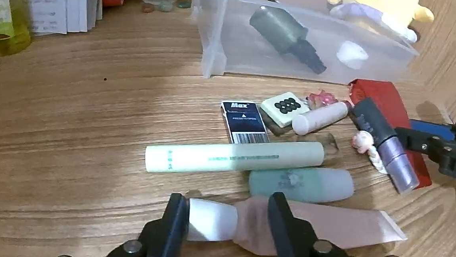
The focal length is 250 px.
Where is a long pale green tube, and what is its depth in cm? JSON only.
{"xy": [234, 156], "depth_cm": 13.8}
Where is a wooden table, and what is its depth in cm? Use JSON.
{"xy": [69, 128], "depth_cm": 14.7}
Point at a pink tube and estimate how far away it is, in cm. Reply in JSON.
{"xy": [328, 225], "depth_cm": 12.8}
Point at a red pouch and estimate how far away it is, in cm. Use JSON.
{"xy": [380, 94], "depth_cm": 21.5}
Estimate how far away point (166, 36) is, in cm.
24.7
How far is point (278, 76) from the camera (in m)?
0.236
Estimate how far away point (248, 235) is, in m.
0.115
